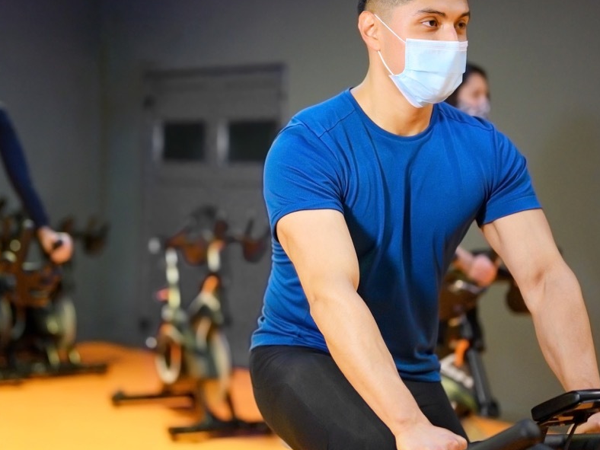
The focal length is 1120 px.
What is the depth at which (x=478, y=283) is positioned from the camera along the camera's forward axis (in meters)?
4.39

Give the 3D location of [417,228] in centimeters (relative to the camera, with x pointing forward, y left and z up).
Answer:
(229, -24, -1)

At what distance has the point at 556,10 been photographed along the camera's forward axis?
17.8 feet

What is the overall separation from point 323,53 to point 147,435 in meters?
2.50

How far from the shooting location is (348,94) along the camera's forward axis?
237cm

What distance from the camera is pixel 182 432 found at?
510cm

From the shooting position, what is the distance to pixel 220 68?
7104 millimetres

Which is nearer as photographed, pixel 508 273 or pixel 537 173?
pixel 508 273

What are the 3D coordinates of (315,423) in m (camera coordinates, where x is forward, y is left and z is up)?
(2.14, -0.03, -0.38)

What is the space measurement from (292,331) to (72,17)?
5857mm

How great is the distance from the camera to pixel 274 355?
232 centimetres

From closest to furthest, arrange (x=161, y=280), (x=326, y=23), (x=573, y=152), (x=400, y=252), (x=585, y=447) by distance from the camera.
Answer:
(x=585, y=447) < (x=400, y=252) < (x=573, y=152) < (x=326, y=23) < (x=161, y=280)

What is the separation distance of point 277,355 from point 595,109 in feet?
11.1

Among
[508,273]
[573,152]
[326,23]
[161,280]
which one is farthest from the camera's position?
[161,280]

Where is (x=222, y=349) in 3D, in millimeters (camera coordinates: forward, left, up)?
(5219, 361, -583)

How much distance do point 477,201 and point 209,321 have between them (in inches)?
122

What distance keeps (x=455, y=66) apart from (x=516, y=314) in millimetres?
3388

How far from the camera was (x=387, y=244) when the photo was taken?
2264mm

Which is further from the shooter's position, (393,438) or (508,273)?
(508,273)

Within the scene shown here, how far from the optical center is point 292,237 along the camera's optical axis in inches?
82.9

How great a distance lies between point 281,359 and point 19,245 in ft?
13.3

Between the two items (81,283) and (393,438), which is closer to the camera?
(393,438)

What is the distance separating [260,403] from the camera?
2.36 metres
